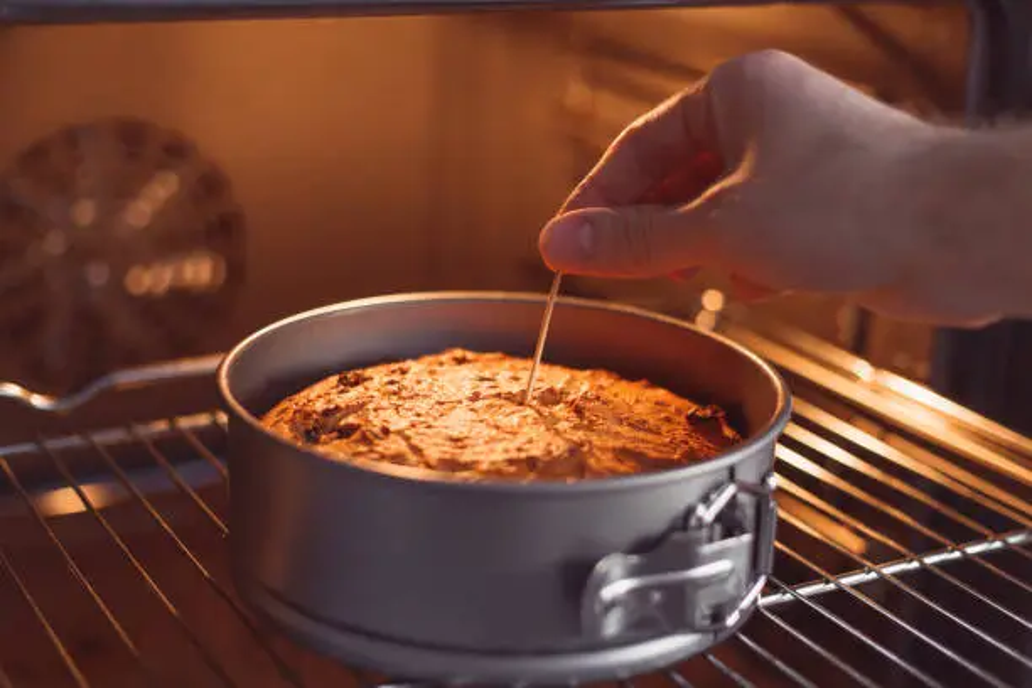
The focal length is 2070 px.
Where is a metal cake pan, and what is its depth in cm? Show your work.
Pixel: (501, 537)
Endpoints: (233, 491), (769, 521)
Apparent size = √((769 − 233)² + (521 − 491)²) = 537 px
Real size ≈ 17.4 cm
Distance = focal length × real size / apparent size = 2070 × 17.4 / 537 = 67.1 cm
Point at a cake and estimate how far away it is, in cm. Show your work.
Pixel: (498, 420)
Endpoints: (272, 410), (737, 434)
Apparent size = √((737 − 272)² + (434 − 410)²) = 466 px
Real size ≈ 16.8 cm
Distance = focal length × real size / apparent size = 2070 × 16.8 / 466 = 74.6 cm
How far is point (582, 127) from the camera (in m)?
0.992
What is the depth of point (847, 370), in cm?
93.5
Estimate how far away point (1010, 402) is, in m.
0.888
